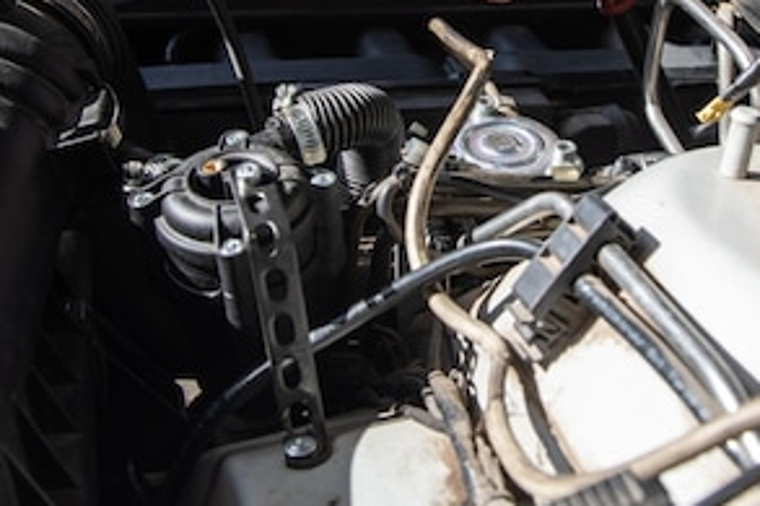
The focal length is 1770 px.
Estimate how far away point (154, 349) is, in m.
0.96
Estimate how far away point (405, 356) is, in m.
0.91
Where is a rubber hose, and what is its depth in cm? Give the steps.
Location: (346, 125)
Edge pixels: (276, 115), (403, 138)
Size in the image = √((403 - 276)² + (138 - 115)²) = 129 px
True size ≈ 6.6 cm
Distance from the camera = focal length × true size / size in the image = 1770 × 6.6 / 129 = 90.6 cm
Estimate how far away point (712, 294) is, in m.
0.74
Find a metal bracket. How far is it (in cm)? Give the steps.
Location: (281, 317)
Edge pixels: (250, 164), (312, 465)
Size in the image = √((312 - 250)² + (465 - 164)²) = 307 px
True size ≈ 13.8 cm
Distance from the camera = focal length × true size / size in the image = 1770 × 13.8 / 307 = 79.6 cm
